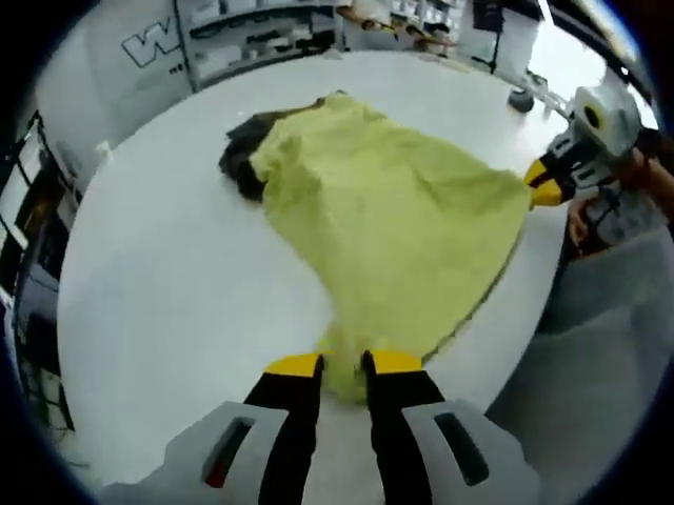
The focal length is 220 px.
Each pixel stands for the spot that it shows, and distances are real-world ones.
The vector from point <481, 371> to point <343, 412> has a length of 4.6in.
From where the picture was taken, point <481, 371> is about 5.4in away.
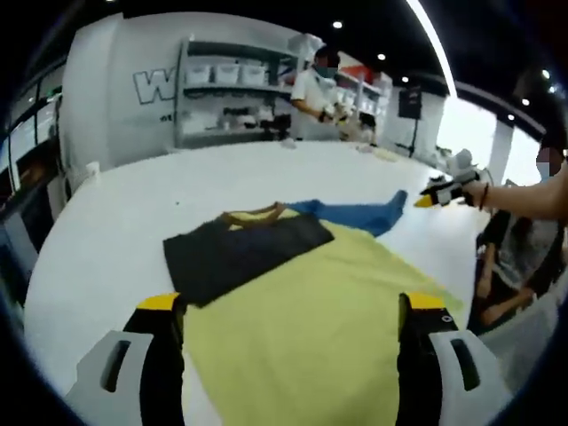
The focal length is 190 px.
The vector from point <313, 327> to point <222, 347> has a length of 4.3in.
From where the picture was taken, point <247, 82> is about 71.2in away.
